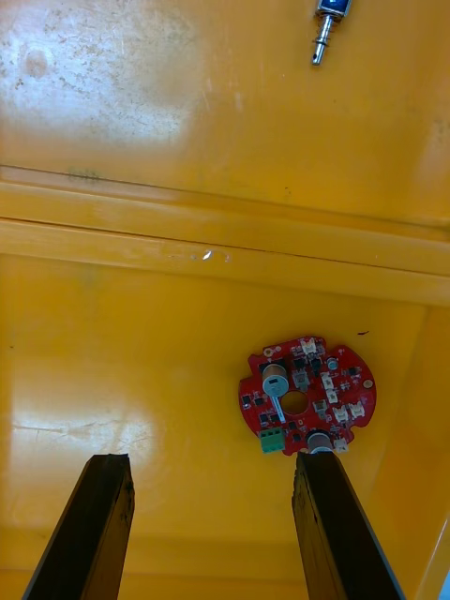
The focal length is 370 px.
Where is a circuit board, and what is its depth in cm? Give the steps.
Location: (335, 392)
Edge pixels: (239, 399), (375, 390)
Size in the image = √((375 - 239)² + (399 - 390)²) = 136 px
Real size ≈ 9.1 cm
Depth = focal length · real size / size in the image = 370 · 9.1 / 136 = 24.8 cm
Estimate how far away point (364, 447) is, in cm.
27.5
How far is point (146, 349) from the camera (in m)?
0.24
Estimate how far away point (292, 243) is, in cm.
16.4
